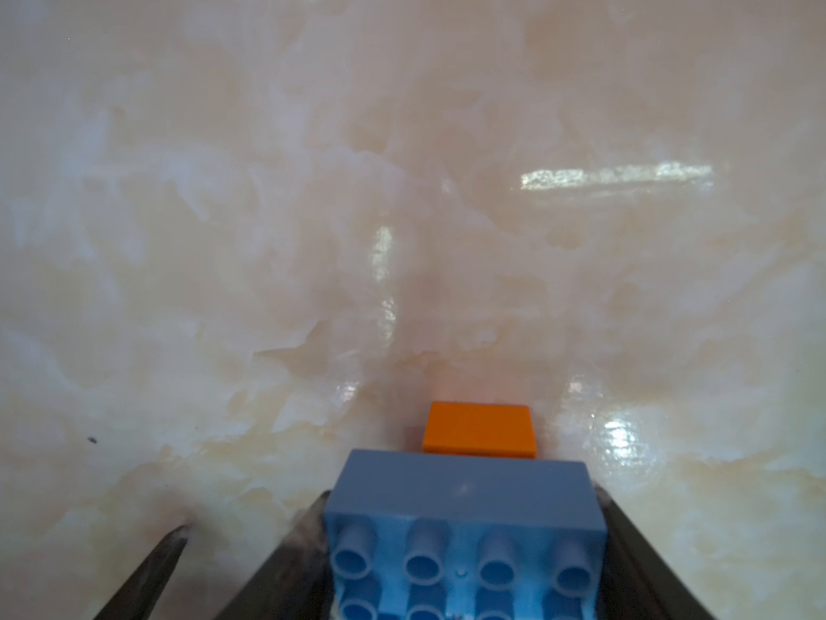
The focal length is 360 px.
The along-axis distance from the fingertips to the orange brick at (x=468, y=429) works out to 15 mm.
